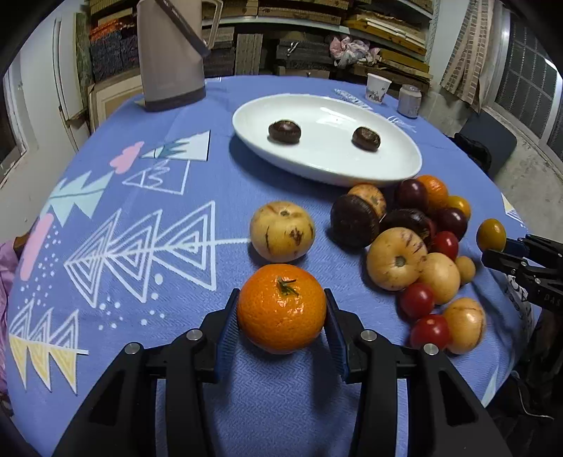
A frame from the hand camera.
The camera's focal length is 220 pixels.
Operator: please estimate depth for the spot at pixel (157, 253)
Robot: About 15.4 centimetres
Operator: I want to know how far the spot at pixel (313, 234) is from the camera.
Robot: About 14.2 centimetres
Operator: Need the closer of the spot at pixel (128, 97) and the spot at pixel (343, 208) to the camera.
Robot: The spot at pixel (343, 208)
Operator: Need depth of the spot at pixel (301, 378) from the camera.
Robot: About 10.9 centimetres
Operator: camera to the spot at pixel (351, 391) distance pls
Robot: About 10.4 centimetres
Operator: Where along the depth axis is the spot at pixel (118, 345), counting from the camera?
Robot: About 10.5 centimetres
